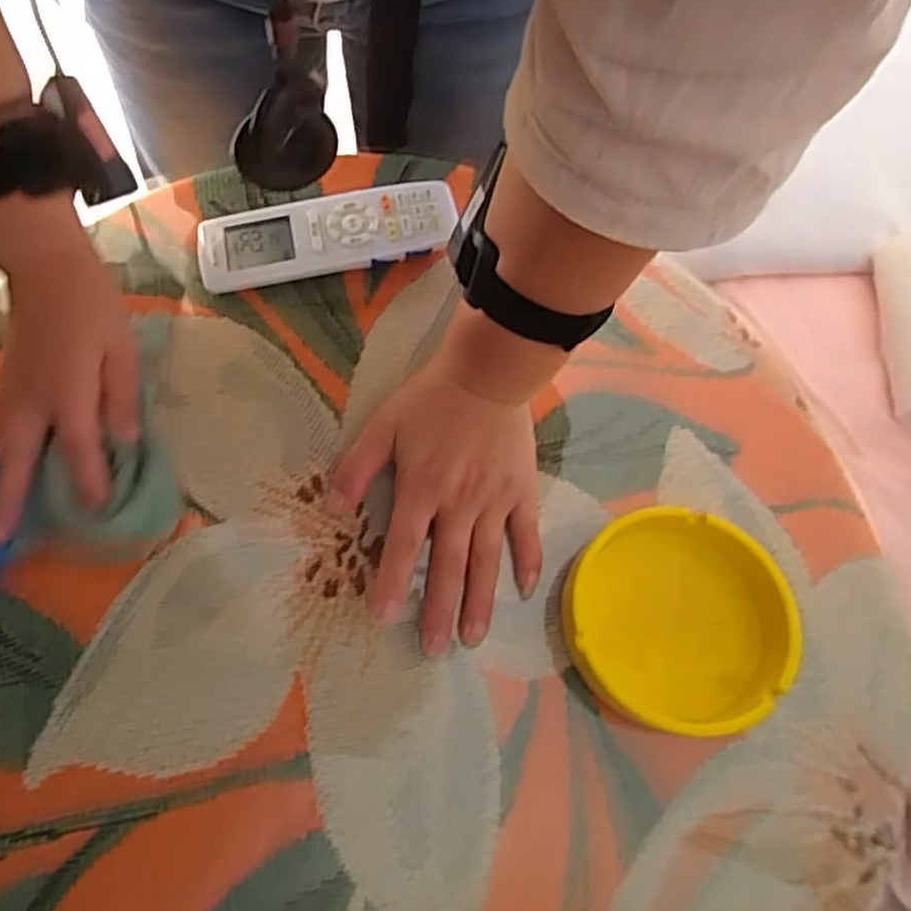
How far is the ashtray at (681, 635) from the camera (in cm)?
35.6
